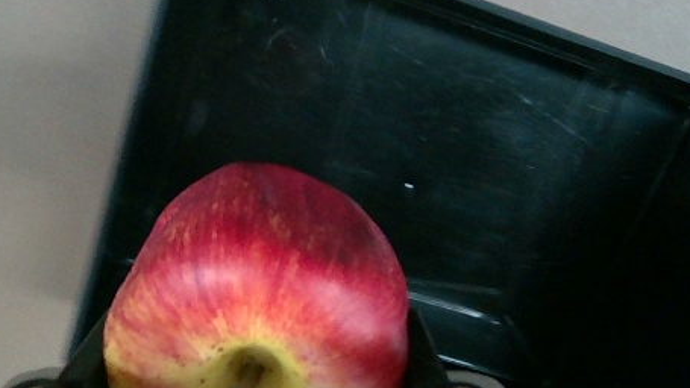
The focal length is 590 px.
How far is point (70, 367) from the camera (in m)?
0.12
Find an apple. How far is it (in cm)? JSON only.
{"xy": [258, 323], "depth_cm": 11.4}
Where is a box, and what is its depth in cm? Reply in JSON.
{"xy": [448, 141], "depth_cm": 36.5}
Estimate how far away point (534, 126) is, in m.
0.36
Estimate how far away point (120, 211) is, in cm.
28.7
